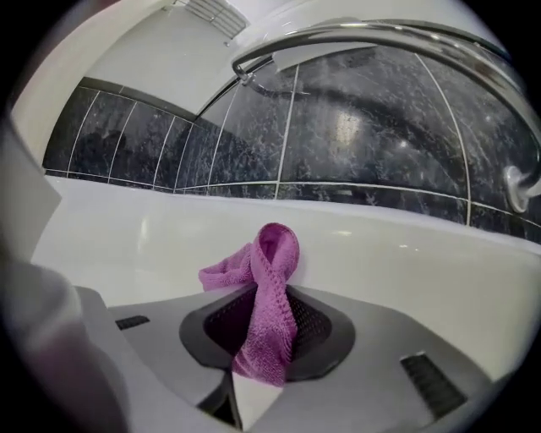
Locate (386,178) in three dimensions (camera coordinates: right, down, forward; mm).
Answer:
(112, -40, 98)

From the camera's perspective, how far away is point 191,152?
0.463 m

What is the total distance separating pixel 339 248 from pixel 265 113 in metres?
0.261

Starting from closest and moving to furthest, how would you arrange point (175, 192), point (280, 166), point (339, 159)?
point (339, 159) → point (280, 166) → point (175, 192)

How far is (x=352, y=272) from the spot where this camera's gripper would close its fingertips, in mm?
72

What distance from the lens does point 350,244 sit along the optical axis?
0.089 meters

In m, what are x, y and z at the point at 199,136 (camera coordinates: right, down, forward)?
(-0.309, -0.340, 0.433)

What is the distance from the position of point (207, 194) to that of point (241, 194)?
0.147 meters

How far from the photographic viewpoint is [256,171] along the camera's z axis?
0.678 feet

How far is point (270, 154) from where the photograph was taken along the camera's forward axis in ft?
0.627

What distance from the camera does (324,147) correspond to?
140 mm

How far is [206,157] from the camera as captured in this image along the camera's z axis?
345 millimetres

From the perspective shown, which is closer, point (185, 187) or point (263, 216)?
point (263, 216)

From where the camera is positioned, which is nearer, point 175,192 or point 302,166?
point 302,166

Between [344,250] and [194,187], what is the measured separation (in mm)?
449

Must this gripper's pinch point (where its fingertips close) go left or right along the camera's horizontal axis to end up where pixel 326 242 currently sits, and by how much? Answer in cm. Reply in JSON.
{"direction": "right", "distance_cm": 5.2}

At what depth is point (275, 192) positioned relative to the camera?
7.05 inches

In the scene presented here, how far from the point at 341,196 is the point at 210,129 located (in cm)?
47.5

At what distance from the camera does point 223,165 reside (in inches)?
10.84

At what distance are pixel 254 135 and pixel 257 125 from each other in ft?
0.077

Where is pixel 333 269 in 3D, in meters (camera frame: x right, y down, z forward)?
(0.047, 0.040, 0.091)

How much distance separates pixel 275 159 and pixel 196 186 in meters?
0.314

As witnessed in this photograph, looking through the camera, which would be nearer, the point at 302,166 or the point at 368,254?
the point at 368,254

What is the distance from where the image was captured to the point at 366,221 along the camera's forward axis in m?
0.096

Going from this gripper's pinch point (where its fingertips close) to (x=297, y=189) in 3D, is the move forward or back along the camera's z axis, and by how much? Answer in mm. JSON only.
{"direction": "forward", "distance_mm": 52}

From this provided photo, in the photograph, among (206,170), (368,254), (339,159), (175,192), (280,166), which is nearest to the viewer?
(368,254)

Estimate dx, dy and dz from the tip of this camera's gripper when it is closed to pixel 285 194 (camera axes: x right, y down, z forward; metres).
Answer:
(0.023, -0.084, 0.063)
